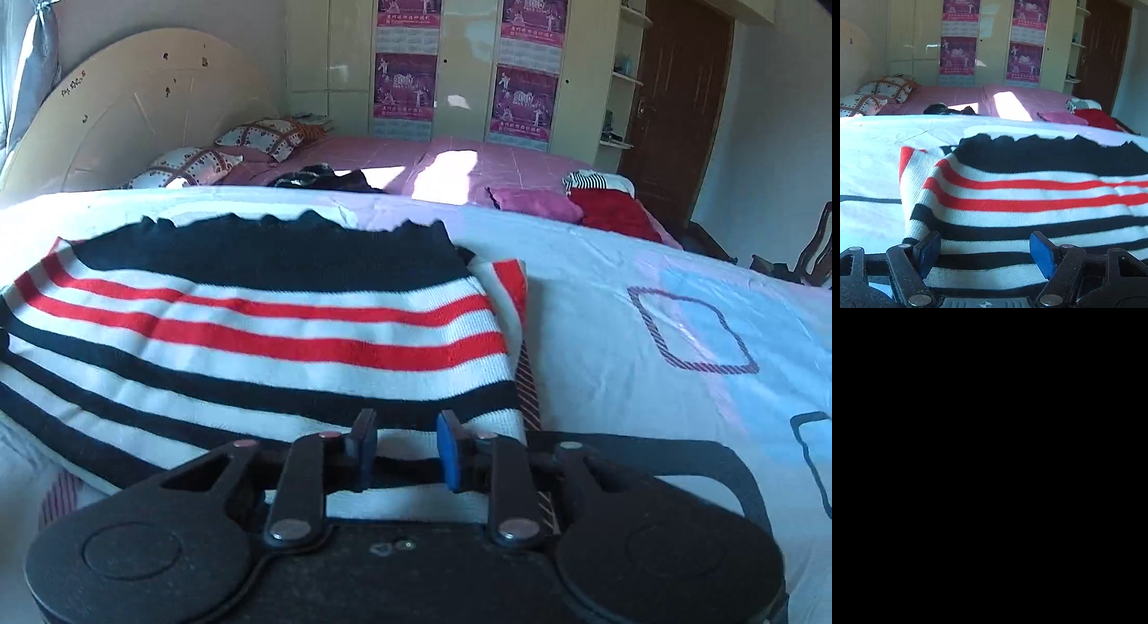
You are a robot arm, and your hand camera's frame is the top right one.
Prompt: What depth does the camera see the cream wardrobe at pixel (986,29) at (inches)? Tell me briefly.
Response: The distance from the camera to the cream wardrobe at pixel (986,29) is 86.5 inches.

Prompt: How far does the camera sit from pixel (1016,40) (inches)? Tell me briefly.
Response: The depth of pixel (1016,40) is 90.6 inches.

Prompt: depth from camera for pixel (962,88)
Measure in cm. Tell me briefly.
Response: The distance between the lens and pixel (962,88) is 194.5 centimeters.

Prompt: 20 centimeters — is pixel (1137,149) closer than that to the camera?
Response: no

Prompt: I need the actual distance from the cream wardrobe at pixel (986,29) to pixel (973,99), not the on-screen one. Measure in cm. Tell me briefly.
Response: The cream wardrobe at pixel (986,29) and pixel (973,99) are 112.1 centimeters apart.

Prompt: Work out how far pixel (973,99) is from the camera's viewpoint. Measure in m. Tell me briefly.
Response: Pixel (973,99) has a depth from the camera of 1.645 meters.

